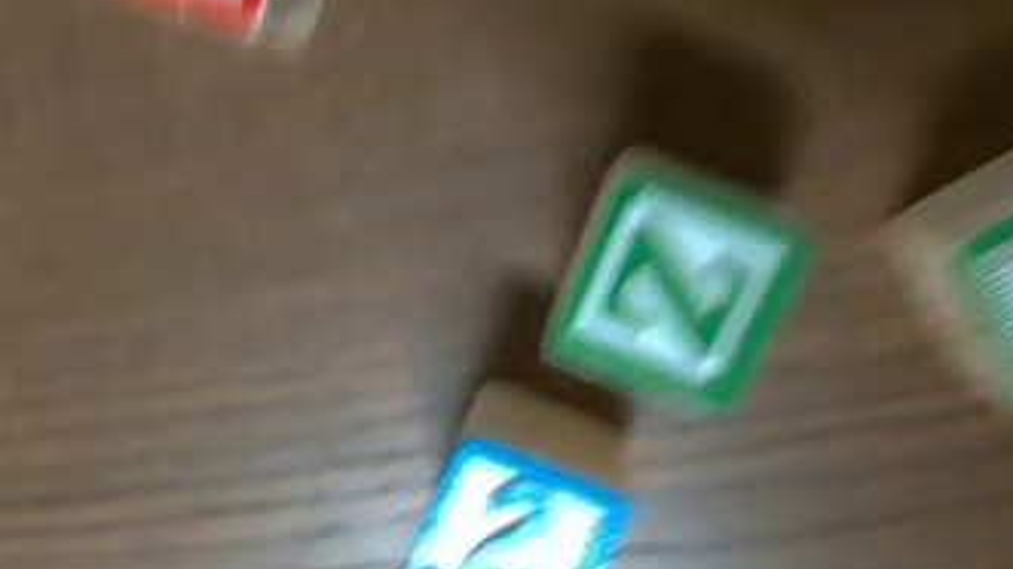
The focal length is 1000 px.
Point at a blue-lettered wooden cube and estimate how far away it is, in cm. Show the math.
Pixel: (518, 546)
Opposite edges: (442, 483), (616, 552)
Span in pixels = sqrt((616 - 442)**2 + (552 - 483)**2) = 187 px
Real span ~ 3.0 cm
Depth = focal length * real span / span in pixels = 1000 * 3.0 / 187 = 16.0 cm
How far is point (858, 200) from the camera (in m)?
0.167
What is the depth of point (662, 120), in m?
0.167
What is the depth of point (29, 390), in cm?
19.5
